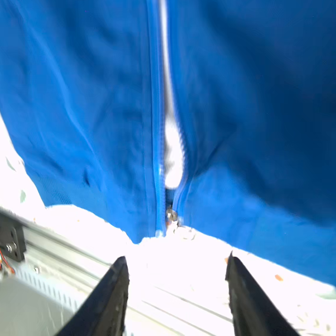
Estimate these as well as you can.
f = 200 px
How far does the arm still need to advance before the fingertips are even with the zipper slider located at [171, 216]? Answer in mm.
78 mm
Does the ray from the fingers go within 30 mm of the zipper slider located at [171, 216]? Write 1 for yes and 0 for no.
0
